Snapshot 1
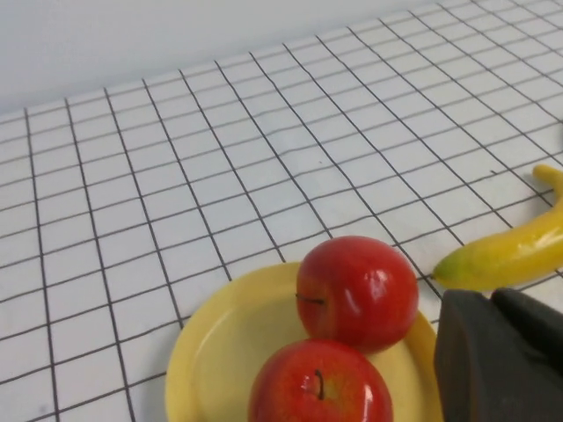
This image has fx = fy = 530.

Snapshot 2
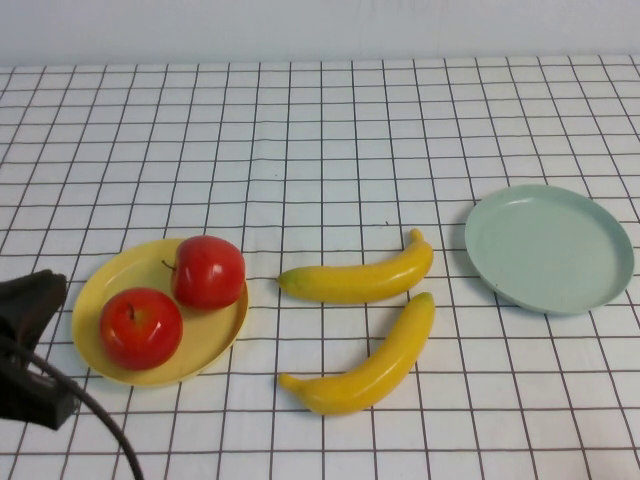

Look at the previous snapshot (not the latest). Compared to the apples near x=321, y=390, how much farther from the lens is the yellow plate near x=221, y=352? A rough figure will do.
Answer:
4 inches
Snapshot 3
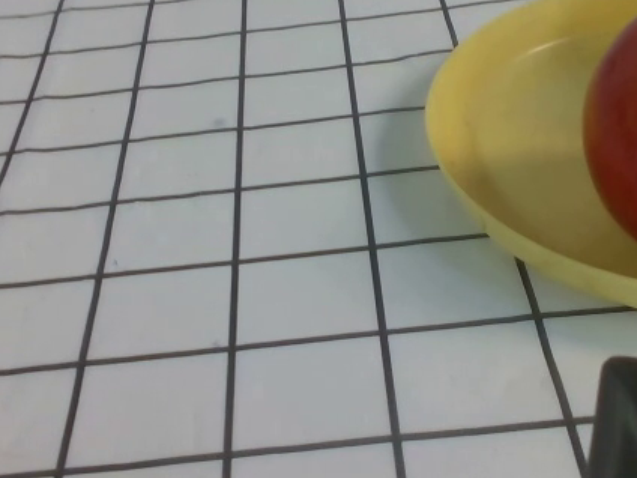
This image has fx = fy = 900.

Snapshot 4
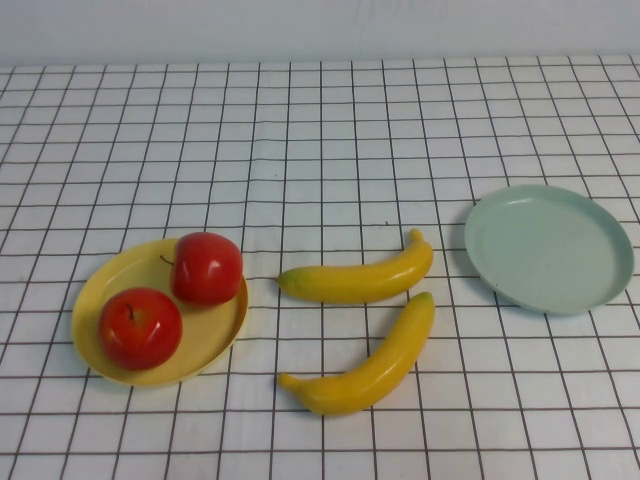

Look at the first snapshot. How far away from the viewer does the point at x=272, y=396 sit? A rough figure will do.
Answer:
11 inches
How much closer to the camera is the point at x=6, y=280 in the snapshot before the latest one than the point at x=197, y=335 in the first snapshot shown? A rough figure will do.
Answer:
2 inches
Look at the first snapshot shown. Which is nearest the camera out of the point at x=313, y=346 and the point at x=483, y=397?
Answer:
the point at x=483, y=397
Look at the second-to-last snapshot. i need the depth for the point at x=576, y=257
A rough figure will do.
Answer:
12 inches
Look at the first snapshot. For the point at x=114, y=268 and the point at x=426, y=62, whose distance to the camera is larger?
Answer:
the point at x=426, y=62
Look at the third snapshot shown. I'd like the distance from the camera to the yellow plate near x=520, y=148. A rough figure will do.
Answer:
13 inches
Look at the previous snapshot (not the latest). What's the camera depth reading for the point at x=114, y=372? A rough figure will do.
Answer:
11 inches
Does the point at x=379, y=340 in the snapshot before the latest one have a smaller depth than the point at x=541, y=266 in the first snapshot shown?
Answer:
yes
